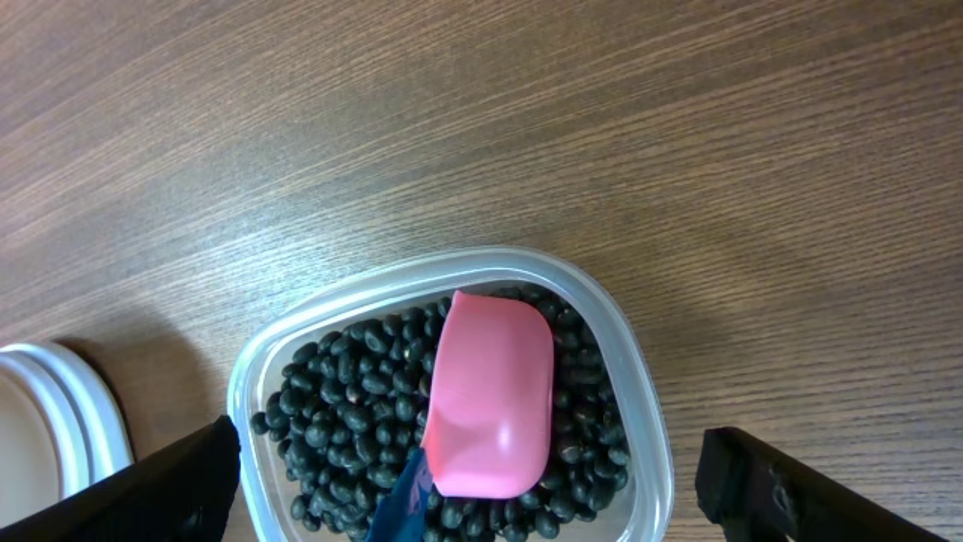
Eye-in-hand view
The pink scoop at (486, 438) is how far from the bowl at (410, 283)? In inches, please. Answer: 2.3 inches
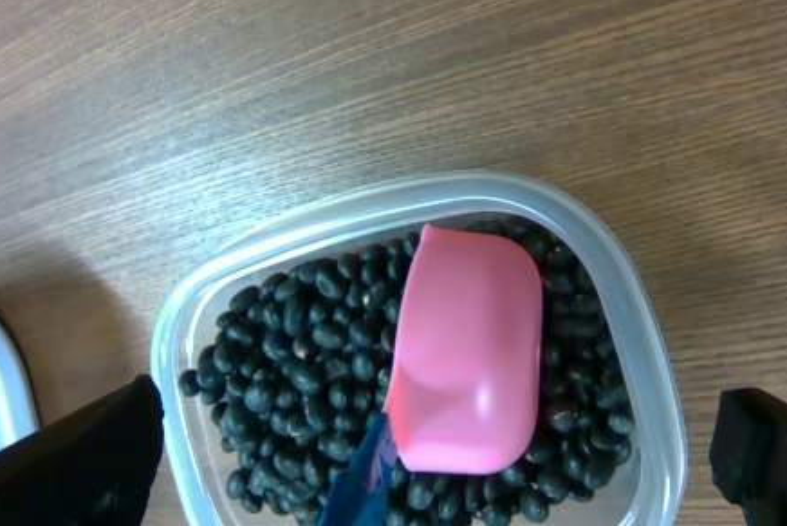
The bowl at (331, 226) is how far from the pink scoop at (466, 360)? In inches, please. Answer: 2.3 inches
